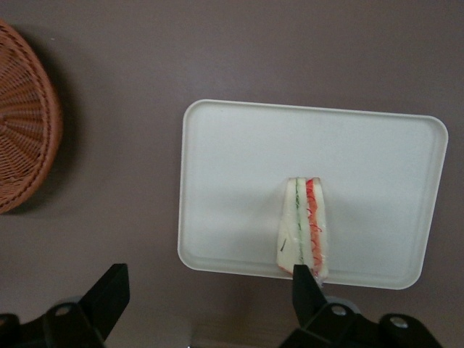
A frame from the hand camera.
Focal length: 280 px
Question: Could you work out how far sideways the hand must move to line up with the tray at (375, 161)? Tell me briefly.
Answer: Close to 22.3 centimeters right.

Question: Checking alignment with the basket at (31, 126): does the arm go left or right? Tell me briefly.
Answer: My answer: left.

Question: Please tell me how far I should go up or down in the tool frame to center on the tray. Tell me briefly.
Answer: 3.4 centimeters up.

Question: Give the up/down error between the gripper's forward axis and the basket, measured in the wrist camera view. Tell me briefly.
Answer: Approximately 8.5 centimeters up.

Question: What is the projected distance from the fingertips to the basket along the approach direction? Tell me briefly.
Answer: 27.9 centimeters along the approach axis.

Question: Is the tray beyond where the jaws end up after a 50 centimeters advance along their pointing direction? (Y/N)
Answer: N

